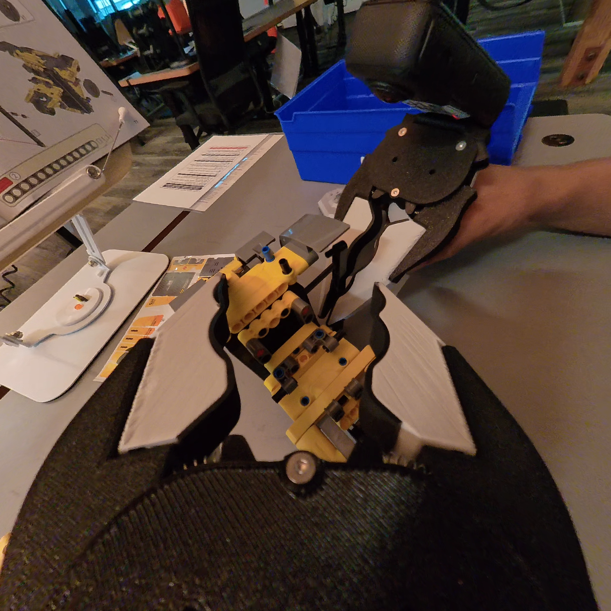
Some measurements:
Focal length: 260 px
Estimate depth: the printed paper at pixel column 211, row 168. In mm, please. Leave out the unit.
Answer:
546
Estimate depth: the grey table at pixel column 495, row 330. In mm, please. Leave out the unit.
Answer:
219
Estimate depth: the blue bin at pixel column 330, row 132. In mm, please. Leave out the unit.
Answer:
337
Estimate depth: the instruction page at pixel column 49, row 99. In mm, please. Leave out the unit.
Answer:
237
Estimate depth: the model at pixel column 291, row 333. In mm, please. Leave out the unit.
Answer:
157
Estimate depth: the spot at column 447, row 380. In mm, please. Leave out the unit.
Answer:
76
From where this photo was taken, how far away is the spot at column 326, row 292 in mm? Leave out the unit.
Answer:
203
